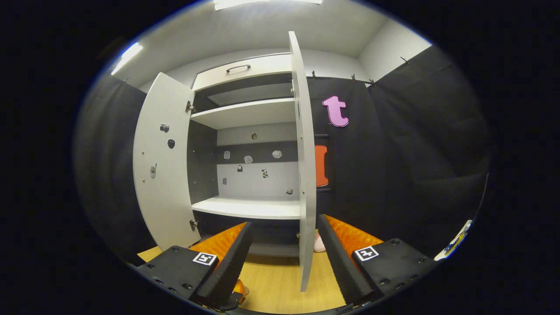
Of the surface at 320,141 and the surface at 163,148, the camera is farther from the surface at 320,141.
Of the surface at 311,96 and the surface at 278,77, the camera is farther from the surface at 311,96.
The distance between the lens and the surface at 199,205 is 540 mm.
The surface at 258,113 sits 558 mm from the camera.
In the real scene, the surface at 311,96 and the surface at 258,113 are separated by 593 mm, point to point.
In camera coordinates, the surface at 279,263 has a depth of 512 mm.
